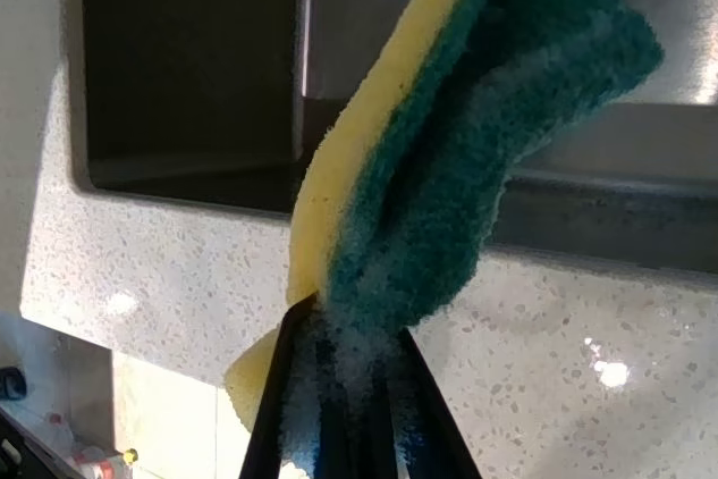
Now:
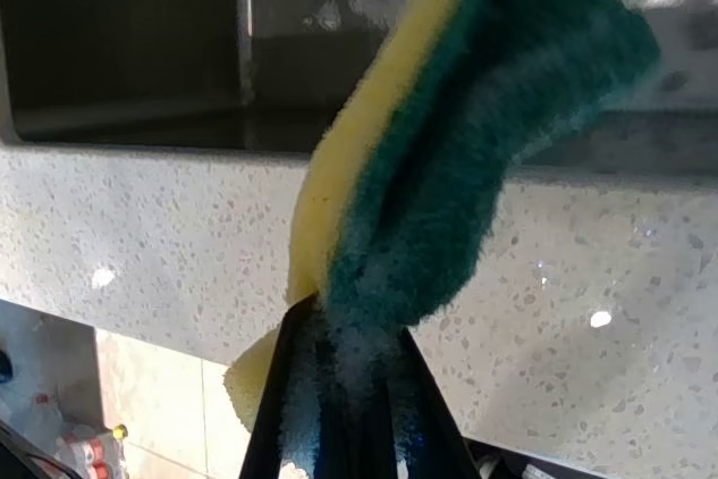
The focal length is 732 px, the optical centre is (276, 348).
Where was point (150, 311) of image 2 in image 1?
[212, 355]
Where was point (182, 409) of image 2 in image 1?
[193, 436]
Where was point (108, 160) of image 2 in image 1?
[184, 216]
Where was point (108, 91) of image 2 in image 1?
[174, 145]
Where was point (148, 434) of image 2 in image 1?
[157, 459]
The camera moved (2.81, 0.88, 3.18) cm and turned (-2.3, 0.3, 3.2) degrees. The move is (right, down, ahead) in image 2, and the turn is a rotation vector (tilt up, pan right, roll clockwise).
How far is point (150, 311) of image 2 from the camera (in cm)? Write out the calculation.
In image 1: (212, 355)
Lens distortion: small
Corrected for the turn = (212, 355) rotated by (2.3, -0.3, -3.2) degrees = (208, 329)
Shift in x = 208 − 150 = 58 px
Pixels from centre = 208 − 276 = -68 px
Depth = (focal length × move right − pixels from centre × move ahead) / shift = (732 × 2.81 − (-68) × 3.18) / 58 = (2056.92 − (-216.24)) / 58 = 2273.16 / 58 = 39.2 cm
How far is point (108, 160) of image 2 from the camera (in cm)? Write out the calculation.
In image 1: (184, 216)
Lens distortion: small
Corrected for the turn = (184, 216) rotated by (2.3, -0.3, -3.2) degrees = (171, 191)
Shift in x = 171 − 108 = 63 px
Pixels from centre = 171 − 276 = -105 px
Depth = (focal length × move right − pixels from centre × move ahead) / shift = (732 × 2.81 − (-105) × 3.18) / 63 = (2056.92 − (-333.9)) / 63 = 2390.82 / 63 = 37.9 cm
